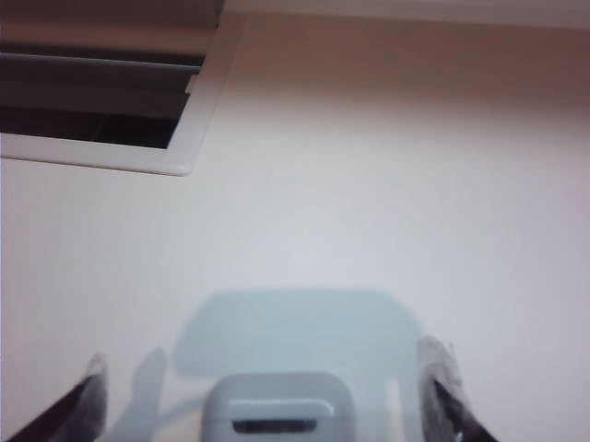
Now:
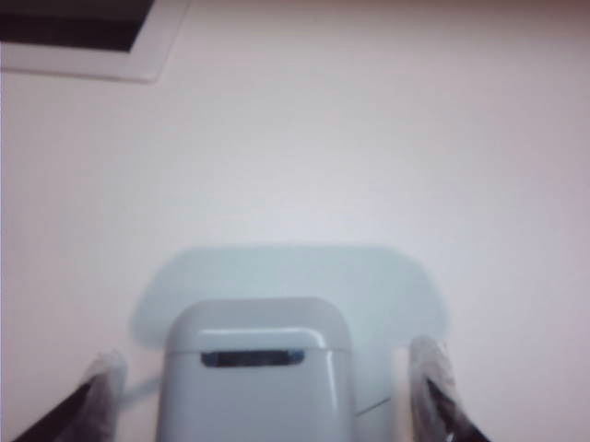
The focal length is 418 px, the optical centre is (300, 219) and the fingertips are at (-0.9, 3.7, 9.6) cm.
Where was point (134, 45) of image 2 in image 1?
[170, 143]
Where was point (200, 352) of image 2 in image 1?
[231, 420]
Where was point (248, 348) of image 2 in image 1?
[270, 418]
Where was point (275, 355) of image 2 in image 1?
[292, 424]
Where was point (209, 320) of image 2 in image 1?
[239, 392]
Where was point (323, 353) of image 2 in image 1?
[333, 421]
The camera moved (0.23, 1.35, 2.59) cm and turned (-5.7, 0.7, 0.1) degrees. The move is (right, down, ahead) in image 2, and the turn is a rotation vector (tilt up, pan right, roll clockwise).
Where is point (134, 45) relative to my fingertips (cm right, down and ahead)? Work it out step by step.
In image 1: (170, 143)
Lens distortion: small
Corrected for the turn = (170, 143) rotated by (5.7, -0.7, -0.1) degrees = (161, 99)
Disparity in y = 99 − 45 = 54 px
Pixels from centre = 99 − 219 = -120 px
Depth = (focal length × move down − pixels from centre × move ahead) ÷ disparity = (418 × 1.35 − (-120) × 2.59) ÷ 54 = (564.3 − (-310.8)) ÷ 54 = 875.1 ÷ 54 = 16.2 cm
Right of the camera = (x − centre x) × depth ÷ focal length = (134 − 300) × 16.2 ÷ 418 = -6.4 cm
Down from the camera = (y − centre y) × depth ÷ focal length = (45 − 219) × 16.2 ÷ 418 = -6.7 cm
Offset = (right, down, depth) − fingertips = (-6.4, -6.7, 16.2) − (-0.9, 3.7, 9.6) = (-5.5, -10.4, 6.6) cm
Would the fingertips close on that exact spot? no
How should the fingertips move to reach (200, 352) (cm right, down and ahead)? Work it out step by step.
In image 1: (231, 420)
Lens distortion: small
Corrected for the turn = (231, 420) rotated by (5.7, -0.7, -0.1) degrees = (229, 371)
Disparity in x = 229 − 200 = 29 px
Pixels from centre = 229 − 300 = -71 px
Depth = (focal length × move right − pixels from centre × move ahead) ÷ disparity = (418 × 0.23 − (-71) × 2.59) ÷ 29 = (96.14 − (-183.89)) ÷ 29 = 280.03 ÷ 29 = 9.7 cm
Right of the camera = (x − centre x) × depth ÷ focal length = (200 − 300) × 9.7 ÷ 418 = -2.3 cm
Down from the camera = (y − centre y) × depth ÷ focal length = (352 − 219) × 9.7 ÷ 418 = 3.1 cm
Offset = (right, down, depth) − fingertips = (-2.3, 3.1, 9.7) − (-0.9, 3.7, 9.6) = (-1.4, -0.6, 0.1) cm
Would the fingertips close on that exact spot? yes
